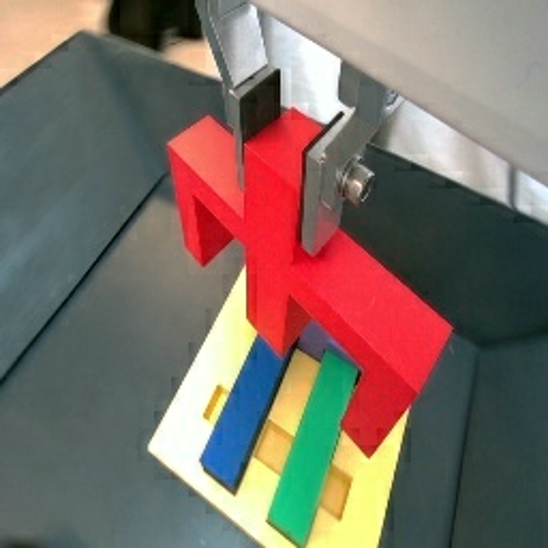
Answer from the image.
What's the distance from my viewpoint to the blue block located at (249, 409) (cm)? 33.1 cm
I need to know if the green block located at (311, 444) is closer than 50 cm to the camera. Yes
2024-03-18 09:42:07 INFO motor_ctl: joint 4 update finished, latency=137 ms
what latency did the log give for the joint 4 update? 137 ms
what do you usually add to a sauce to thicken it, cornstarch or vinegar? cornstarch
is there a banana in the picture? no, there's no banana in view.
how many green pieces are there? just one
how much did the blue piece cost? i can't tell the price of the blue piece from a photo.
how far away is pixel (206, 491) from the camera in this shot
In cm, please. 32.4 cm
